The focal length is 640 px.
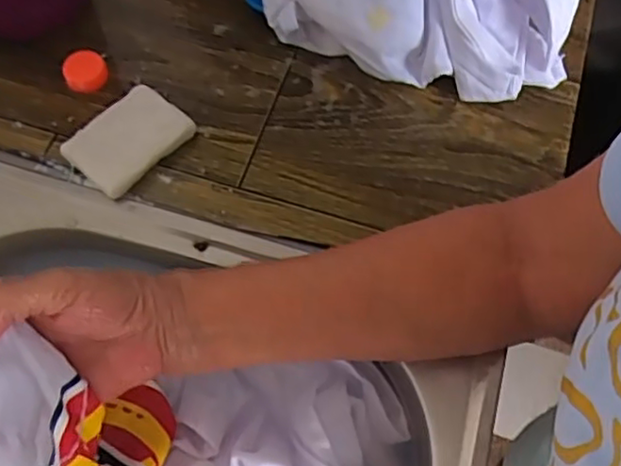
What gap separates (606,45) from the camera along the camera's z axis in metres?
1.05

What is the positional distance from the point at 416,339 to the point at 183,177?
0.20m

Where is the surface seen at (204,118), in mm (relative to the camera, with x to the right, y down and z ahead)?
(-79, -85, 471)

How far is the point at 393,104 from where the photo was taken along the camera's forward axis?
484 mm

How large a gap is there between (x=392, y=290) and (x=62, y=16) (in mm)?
330

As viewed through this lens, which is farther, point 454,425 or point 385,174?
point 385,174

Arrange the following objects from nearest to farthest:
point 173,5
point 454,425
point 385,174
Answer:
point 454,425 < point 385,174 < point 173,5

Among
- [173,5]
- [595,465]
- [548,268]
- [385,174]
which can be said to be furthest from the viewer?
[173,5]

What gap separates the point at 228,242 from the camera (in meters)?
0.43

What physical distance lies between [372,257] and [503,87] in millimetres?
195

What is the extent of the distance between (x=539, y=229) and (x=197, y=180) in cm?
23.4

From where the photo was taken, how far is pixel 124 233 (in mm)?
434

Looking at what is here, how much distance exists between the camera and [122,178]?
0.44m

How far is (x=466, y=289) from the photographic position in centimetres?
35.2

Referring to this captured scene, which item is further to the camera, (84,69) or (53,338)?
(84,69)

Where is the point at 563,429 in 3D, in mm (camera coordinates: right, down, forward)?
(106, 82, 265)

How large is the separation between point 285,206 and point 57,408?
0.19 metres

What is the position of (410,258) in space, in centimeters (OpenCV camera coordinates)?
(5.7, 1.5, 35.8)

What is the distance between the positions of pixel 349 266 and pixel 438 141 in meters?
0.16

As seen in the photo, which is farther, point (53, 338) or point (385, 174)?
point (385, 174)

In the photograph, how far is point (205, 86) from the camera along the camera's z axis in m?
0.48

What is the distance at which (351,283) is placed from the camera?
1.171ft

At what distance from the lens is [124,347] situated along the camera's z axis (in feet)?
1.14
